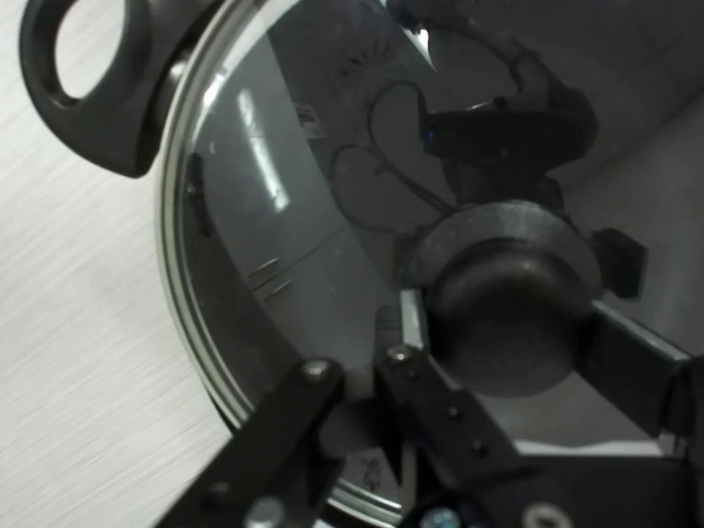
Find out if the knob @ (512, 331) is farther than 6 cm from the camera
A. No
B. Yes

B. Yes

Using depth, how far is point (283, 416) from point (177, 457)?
A. 43.0 cm
B. 28.3 cm

B. 28.3 cm

Estimate, in the real 3D scene, the distance from point (531, 496) to the knob @ (512, 331).
A. 6.6 cm
B. 2.5 cm
C. 4.0 cm
D. 10.9 cm

A. 6.6 cm

